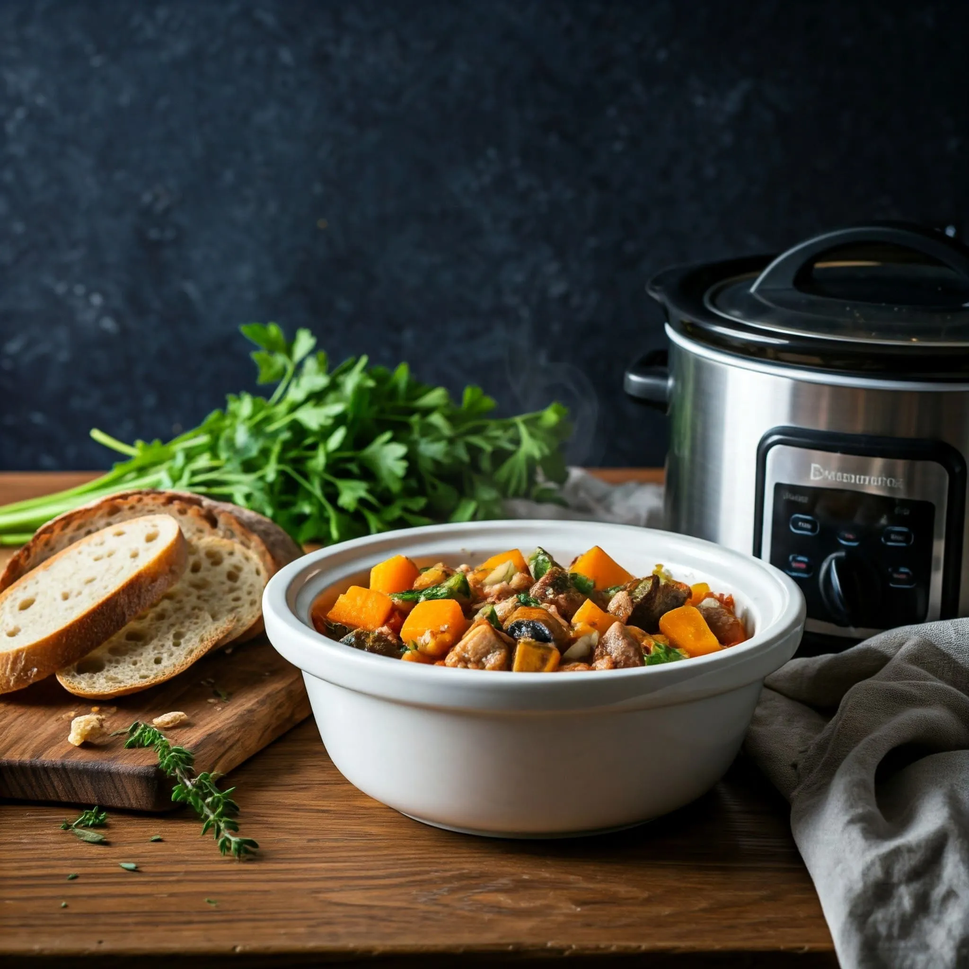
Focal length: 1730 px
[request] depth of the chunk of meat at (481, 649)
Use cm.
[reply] 71.7
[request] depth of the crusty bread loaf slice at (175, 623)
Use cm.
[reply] 89.5
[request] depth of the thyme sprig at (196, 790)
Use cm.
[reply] 74.6
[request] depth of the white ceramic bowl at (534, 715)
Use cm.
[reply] 68.0
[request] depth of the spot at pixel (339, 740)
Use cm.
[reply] 73.2
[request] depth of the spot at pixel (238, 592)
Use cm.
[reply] 92.8
